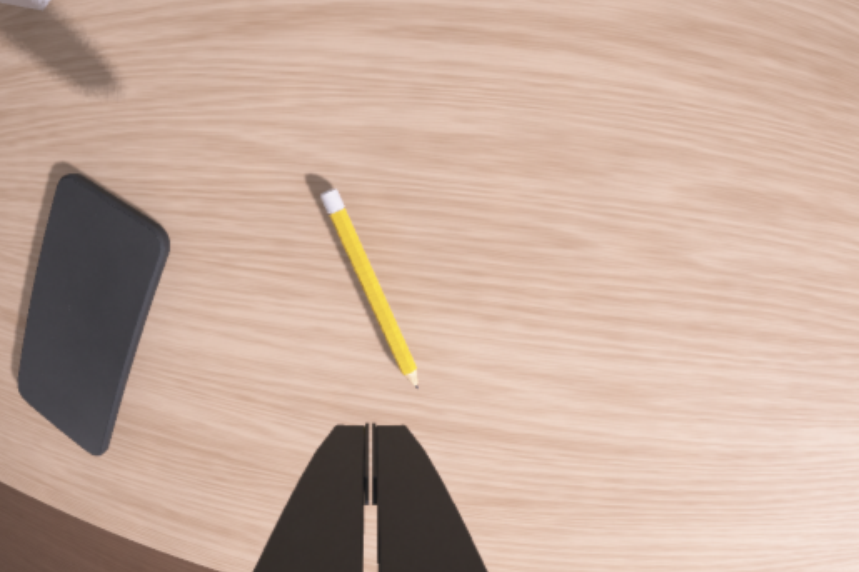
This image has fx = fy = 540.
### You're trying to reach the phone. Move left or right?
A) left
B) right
A) left

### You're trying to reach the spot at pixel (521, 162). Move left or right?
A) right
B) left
A) right

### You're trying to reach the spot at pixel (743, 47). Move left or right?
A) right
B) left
A) right

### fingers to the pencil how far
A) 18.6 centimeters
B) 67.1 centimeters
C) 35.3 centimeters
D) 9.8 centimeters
D) 9.8 centimeters

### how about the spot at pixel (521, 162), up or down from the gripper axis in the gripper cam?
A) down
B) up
B) up

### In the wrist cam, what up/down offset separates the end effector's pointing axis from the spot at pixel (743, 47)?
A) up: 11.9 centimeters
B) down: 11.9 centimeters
A) up: 11.9 centimeters

